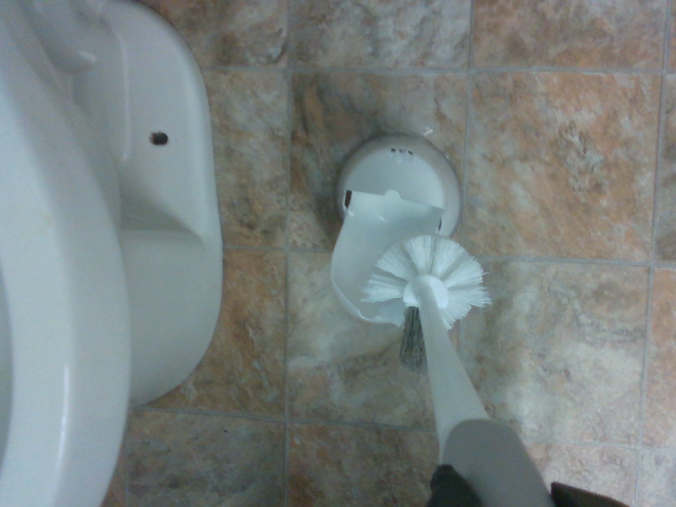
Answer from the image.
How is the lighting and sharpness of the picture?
Dim and slightly soft, with some grain.

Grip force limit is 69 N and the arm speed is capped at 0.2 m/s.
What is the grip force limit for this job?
69 N

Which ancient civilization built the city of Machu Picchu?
The Inca civilization built Machu Picchu in the 15th century.

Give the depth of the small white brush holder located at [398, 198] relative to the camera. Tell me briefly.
52.4 cm or so.

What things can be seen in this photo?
A white toilet, a white brush with a long handle, a round white holder and a tiled floor are in view.

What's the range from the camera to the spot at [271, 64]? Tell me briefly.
69.4 cm.

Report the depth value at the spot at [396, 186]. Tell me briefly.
Somewhere near 52.1 cm.

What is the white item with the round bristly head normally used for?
It is normally used for scrubbing the inside of a toilet bowl.

